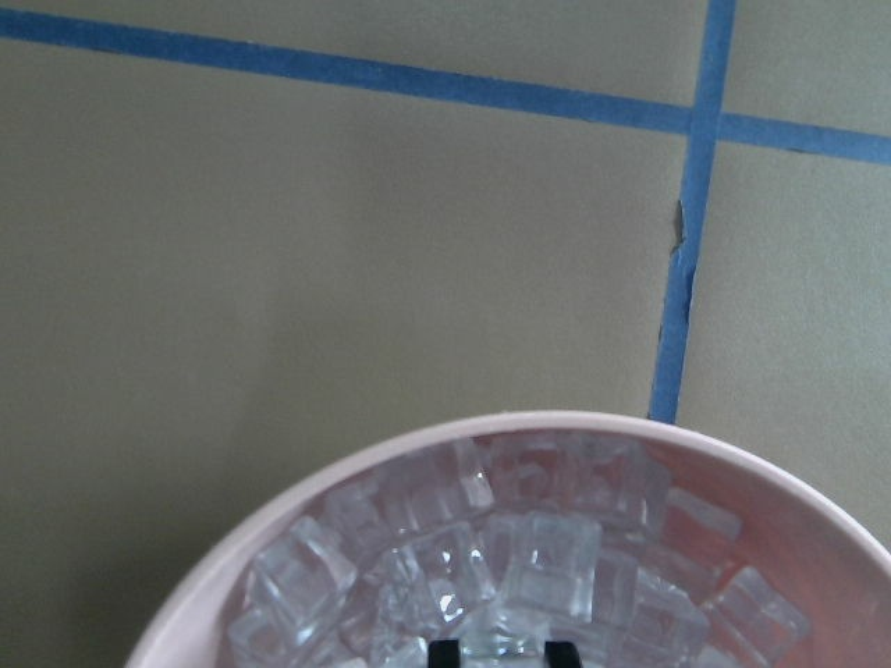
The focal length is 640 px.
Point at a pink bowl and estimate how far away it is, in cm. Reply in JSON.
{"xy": [799, 539], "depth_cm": 16.3}
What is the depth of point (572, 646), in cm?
15.0
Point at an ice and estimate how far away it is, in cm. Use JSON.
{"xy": [549, 578], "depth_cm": 16.6}
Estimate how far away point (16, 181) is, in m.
0.225
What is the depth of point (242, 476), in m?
0.232
